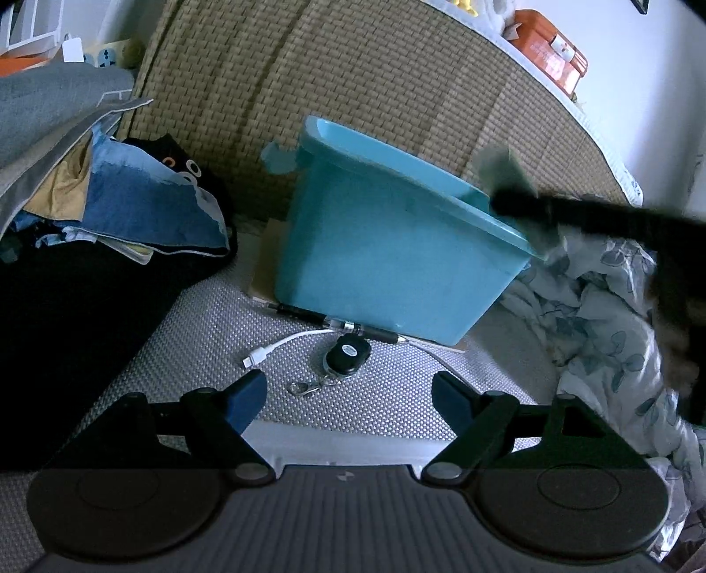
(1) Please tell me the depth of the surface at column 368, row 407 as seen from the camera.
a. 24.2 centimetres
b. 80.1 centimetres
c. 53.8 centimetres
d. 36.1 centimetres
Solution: a.
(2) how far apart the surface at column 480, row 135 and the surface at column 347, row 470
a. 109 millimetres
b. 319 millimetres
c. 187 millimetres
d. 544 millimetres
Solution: d.
